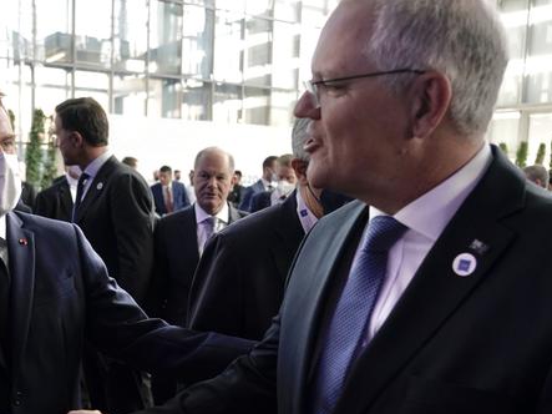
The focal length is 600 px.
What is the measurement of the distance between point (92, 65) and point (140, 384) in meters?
15.1

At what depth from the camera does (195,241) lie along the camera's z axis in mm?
4151

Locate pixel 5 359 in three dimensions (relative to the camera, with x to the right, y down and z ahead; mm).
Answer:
(-827, 467, 1787)

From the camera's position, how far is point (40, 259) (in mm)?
1969

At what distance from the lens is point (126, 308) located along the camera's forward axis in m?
2.15

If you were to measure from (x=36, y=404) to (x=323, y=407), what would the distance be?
101cm

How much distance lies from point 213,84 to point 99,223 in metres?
15.0

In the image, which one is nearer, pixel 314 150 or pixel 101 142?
pixel 314 150

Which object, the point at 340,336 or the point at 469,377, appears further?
the point at 340,336

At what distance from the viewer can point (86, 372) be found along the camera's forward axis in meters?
2.84

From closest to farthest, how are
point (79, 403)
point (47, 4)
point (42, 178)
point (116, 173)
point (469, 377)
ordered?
point (469, 377) < point (79, 403) < point (116, 173) < point (42, 178) < point (47, 4)

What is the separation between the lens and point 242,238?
242 cm

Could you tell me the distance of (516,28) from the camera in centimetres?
2041

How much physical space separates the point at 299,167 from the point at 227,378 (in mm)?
1086

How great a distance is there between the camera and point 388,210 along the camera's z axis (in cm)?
140

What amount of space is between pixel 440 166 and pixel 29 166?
13.3 m

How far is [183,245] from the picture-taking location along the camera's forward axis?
4143 millimetres

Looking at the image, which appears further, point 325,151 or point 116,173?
point 116,173

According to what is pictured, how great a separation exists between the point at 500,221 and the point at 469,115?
9.5 inches

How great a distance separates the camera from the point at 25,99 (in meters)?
15.7

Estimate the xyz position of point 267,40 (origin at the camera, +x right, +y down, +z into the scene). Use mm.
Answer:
(-292, -5439, 19576)

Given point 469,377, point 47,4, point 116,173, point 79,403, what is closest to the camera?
point 469,377

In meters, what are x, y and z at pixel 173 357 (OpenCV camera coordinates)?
(-0.37, 0.54, 2.12)
